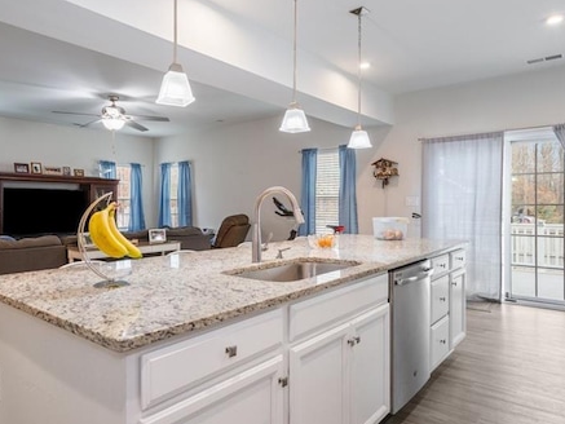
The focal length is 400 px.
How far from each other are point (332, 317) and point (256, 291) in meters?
0.44

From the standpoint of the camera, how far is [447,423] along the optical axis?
2342 millimetres

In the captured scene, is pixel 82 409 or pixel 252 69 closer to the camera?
pixel 82 409

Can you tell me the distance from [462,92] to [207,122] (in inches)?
169

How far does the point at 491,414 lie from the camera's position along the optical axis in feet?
8.00

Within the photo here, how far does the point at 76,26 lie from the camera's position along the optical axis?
2.36m

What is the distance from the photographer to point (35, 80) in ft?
15.3

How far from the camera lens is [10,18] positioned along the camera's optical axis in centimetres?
223

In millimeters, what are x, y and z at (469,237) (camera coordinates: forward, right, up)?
(5096, 2306, -305)

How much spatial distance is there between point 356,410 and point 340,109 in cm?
346

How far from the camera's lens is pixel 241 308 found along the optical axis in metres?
1.26

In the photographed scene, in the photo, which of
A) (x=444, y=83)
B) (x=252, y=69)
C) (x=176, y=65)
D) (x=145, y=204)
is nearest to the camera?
(x=176, y=65)

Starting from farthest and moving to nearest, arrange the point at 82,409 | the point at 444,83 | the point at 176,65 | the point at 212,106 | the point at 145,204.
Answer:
the point at 145,204
the point at 212,106
the point at 444,83
the point at 176,65
the point at 82,409

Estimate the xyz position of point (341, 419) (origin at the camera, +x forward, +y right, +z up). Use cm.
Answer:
(182, 26, -92)

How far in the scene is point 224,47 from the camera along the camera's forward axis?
306cm

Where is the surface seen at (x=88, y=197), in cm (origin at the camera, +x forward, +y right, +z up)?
(745, -369, 29)

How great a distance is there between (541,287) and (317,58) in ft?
12.4

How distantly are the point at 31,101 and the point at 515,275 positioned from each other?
23.0ft

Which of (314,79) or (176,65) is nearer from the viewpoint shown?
(176,65)

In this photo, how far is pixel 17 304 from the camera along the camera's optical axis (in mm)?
1274

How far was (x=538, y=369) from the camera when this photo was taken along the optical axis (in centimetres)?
309

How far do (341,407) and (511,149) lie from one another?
4.42m
